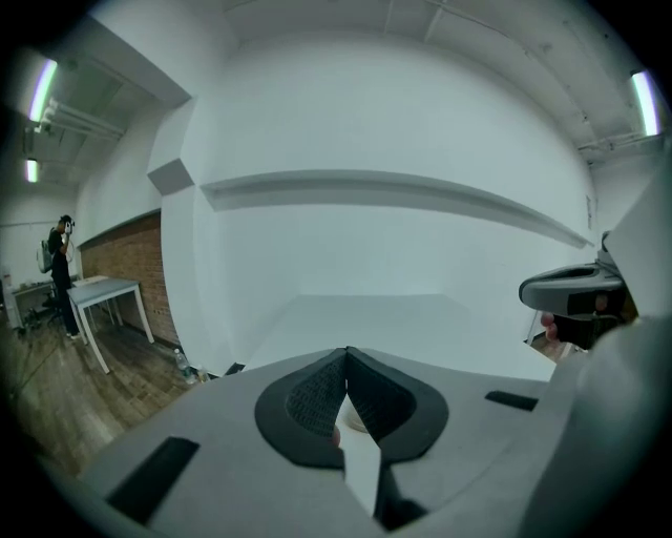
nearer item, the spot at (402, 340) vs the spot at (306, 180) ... the spot at (402, 340)
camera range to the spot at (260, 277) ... 103.1 centimeters
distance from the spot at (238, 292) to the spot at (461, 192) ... 177.3 centimeters
